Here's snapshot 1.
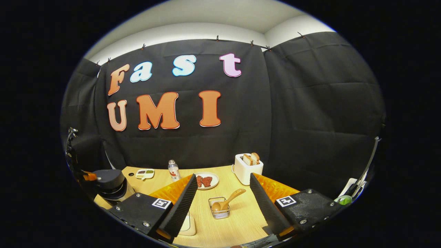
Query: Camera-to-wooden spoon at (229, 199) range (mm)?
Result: 308
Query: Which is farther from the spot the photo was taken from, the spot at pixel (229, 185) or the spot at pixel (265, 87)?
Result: spot at pixel (265, 87)
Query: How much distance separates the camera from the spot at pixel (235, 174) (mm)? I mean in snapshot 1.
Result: 676
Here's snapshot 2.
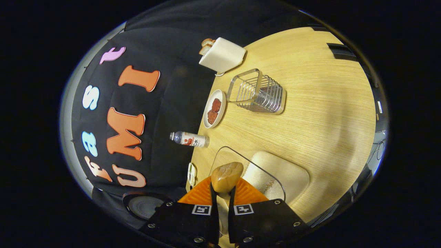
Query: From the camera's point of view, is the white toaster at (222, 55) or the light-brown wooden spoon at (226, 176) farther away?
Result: white toaster
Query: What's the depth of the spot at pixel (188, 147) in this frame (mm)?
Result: 777
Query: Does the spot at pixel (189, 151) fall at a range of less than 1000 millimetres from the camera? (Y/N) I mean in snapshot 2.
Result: Y.
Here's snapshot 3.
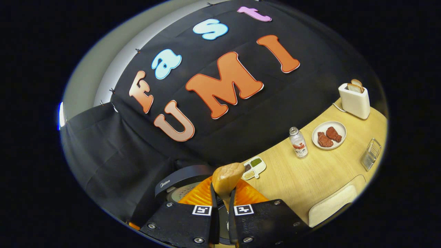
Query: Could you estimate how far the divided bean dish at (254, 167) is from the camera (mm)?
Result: 603
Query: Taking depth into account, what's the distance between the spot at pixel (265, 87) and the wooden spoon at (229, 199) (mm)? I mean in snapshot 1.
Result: 1033
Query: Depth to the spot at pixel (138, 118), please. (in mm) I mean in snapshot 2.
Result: 565
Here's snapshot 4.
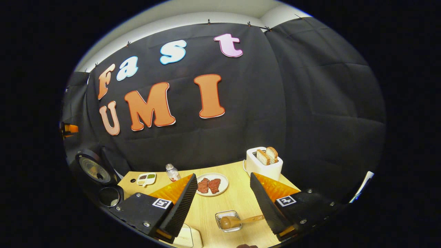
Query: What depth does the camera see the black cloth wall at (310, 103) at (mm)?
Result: 537
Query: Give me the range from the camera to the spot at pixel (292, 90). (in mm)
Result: 657
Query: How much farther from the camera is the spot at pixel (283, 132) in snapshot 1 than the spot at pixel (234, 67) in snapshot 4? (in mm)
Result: 190
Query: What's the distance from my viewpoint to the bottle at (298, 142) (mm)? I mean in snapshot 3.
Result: 388
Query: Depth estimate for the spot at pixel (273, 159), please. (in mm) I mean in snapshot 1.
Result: 897
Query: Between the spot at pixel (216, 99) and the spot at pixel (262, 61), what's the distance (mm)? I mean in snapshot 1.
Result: 729
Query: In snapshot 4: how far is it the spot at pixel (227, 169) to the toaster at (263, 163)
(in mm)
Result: 297
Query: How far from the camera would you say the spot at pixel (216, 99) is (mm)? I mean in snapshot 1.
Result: 828
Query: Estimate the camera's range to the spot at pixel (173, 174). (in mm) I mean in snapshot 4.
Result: 461
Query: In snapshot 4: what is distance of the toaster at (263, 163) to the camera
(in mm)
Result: 439
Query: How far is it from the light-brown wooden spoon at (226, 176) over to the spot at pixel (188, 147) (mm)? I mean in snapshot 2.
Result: 740
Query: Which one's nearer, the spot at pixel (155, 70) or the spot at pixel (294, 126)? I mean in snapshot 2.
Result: spot at pixel (294, 126)
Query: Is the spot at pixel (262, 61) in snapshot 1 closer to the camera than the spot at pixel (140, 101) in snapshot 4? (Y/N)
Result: N.
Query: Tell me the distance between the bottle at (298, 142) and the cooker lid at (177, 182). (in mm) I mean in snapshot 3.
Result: 470
